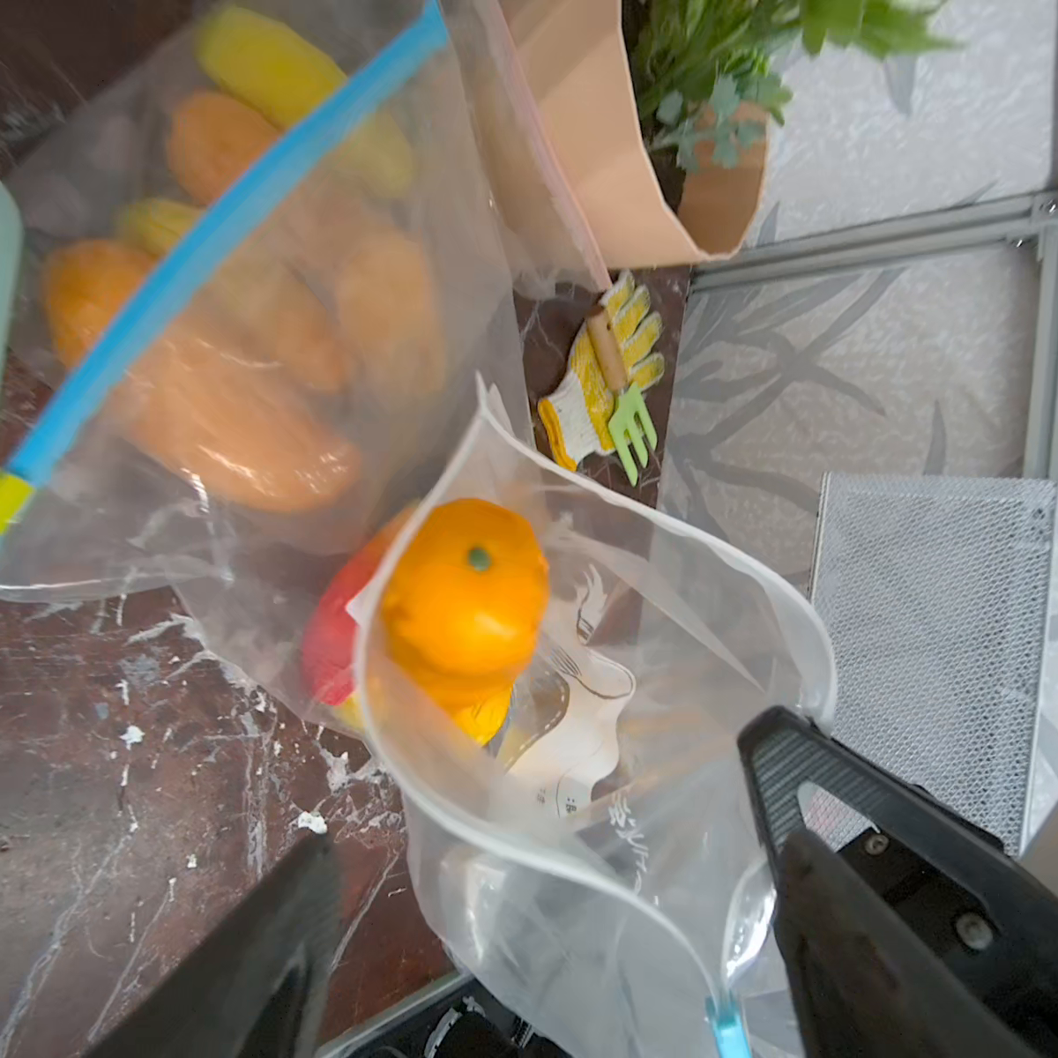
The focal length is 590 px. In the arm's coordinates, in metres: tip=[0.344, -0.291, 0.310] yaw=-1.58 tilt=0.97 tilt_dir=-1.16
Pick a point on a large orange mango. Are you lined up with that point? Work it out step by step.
Large orange mango: at (209, 409)
Going straight down, the gripper lands at: (38, 595)
Error right in the image ≈ 0.051 m
Error up in the image ≈ 0.078 m
Image right, in the arm's axes = (cos(yaw), sin(yaw)) = (cos(-1.58), sin(-1.58)) = (-0.009, -1.000)
Image up, in the arm's axes = (-sin(yaw), cos(yaw)) = (1.000, -0.009)
Move = error right × image right + error up × image up = 0.051 × (-0.009, -1.000) + 0.078 × (1.000, -0.009) = (0.078, -0.052) m
New position = tip + move = (0.344, -0.291) + (0.078, -0.052) = (0.422, -0.343) m
Distance to move = √(0.078² + (-0.052)²) = 0.094 m
Lined up (within 0.02 m)? 0.094 ≥ 0.02, so no
